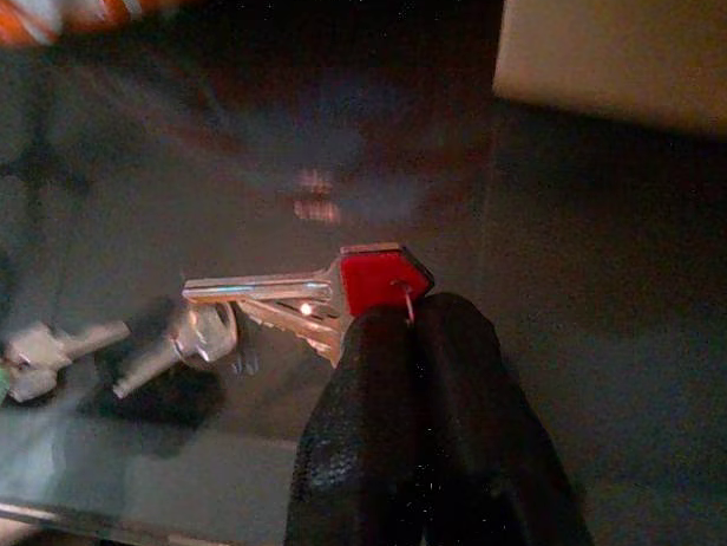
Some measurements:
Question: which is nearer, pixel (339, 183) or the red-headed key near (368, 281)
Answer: The red-headed key near (368, 281)

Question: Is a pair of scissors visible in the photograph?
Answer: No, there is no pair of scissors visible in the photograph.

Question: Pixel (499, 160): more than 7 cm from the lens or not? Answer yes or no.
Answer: Yes

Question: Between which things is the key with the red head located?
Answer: Between the two black gripper fingers.

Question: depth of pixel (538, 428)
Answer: 6.4 cm

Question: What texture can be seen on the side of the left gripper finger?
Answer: The side of the left gripper finger has a fine, mesh-like texture of small bumps.

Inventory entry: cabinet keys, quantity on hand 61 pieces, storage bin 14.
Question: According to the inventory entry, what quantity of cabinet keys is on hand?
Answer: 61 pieces

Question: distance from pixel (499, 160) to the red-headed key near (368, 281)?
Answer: 8.2 cm

